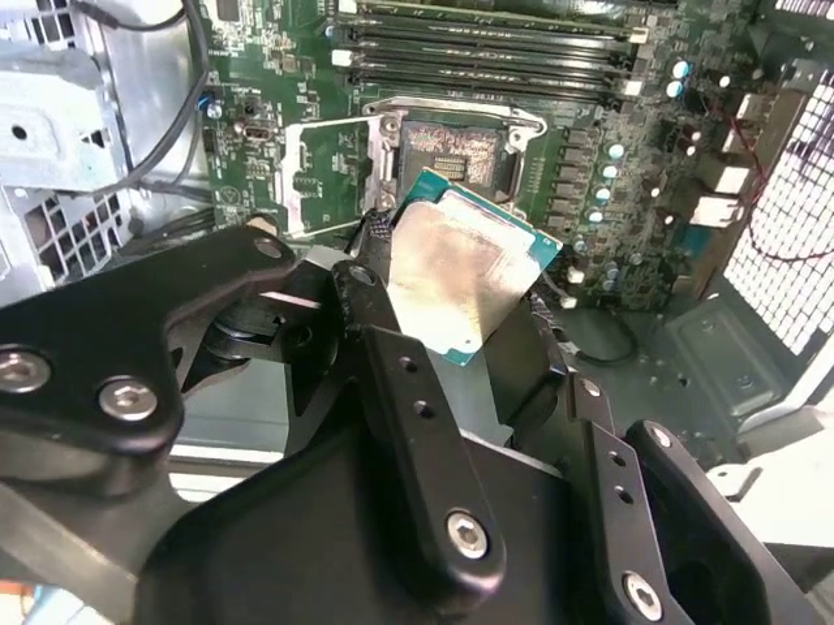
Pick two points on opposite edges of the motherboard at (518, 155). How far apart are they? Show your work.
Actual span ≈ 30.4 cm
Opposite edges: (207, 155), (748, 155)
Apparent span = 748 - 207 = 541 px
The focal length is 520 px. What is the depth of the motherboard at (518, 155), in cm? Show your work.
Depth = focal length × actual span / apparent span = 520 × 30.4 / 541 = 29.2 cm
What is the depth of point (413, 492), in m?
0.06
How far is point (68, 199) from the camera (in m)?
0.28
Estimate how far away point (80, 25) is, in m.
0.27
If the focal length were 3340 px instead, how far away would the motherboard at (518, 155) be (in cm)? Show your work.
Depth = focal length × actual span / apparent span = 3340 × 30.4 / 541 = 187.7 cm
